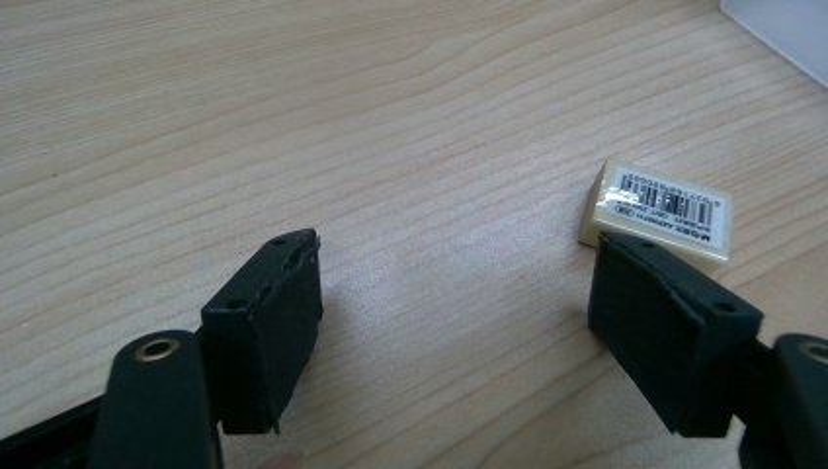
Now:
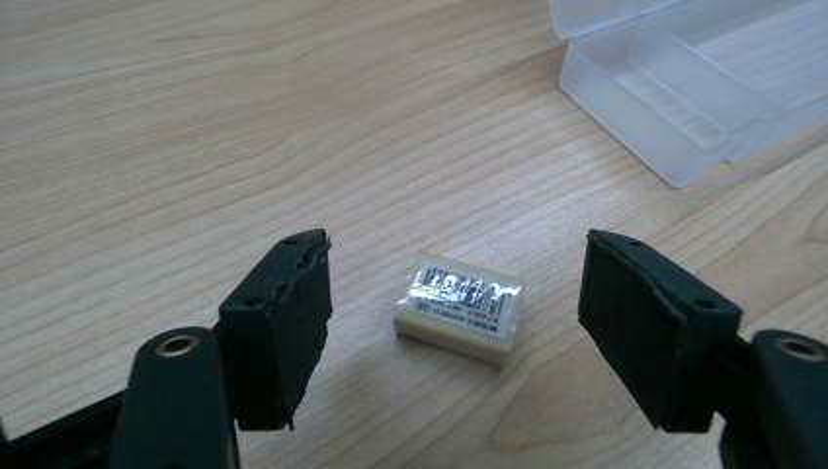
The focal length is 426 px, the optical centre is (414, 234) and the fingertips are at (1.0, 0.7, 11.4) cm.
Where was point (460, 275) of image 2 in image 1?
[659, 183]
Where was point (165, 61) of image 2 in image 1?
out of view
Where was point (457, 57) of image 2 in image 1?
out of view
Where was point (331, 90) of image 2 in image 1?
[469, 1]
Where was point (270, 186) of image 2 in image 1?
[419, 91]
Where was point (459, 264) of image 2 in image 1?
[656, 173]
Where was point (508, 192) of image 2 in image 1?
[678, 112]
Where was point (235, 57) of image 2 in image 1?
out of view
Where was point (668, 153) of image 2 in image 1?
out of view
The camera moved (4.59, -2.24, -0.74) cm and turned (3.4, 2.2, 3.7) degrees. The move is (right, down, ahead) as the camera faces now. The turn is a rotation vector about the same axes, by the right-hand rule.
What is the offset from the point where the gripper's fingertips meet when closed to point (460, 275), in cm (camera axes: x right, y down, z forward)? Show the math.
Same point in image 1: (659, 183)
Lens distortion: small
With the camera's turn undone = (659, 183) rotated by (-3.4, -2.2, -3.7) degrees = (633, 195)
Disparity in x = 633 - 460 = 173 px
Pixels from centre = 633 - 414 = 219 px
Depth = (focal length * move right - pixels from centre * move ahead) / disparity = (426 * 4.59 - 219 * (-0.74)) / 173 = (1955.34 - (-162.06)) / 173 = 2117.4 / 173 = 12.2 cm
Right of the camera = (x - centre x) * depth / focal length = (460 - 414) * 12.2 / 426 = 1.3 cm
Down from the camera = (y - centre y) * depth / focal length = (275 - 234) * 12.2 / 426 = 1.2 cm
From the fingertips = (right, down, depth) - fingertips = (1.3, 1.2, 12.2) - (1.0, 0.7, 11.4) = (0.3, 0.5, 0.8) cm
Between the fingers? maybe
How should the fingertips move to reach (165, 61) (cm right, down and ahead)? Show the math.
Same point in image 1: out of view, so can't triangulate
Depth: about 19.6 cm
Right of the camera: about -11.6 cm
Down from the camera: about -8.1 cm
From the fingertips = (right, down, depth) - fingertips = (-11.6, -8.1, 19.6) - (1.0, 0.7, 11.4) = (-12.6, -8.8, 8.2) cm
Between the fingers? no
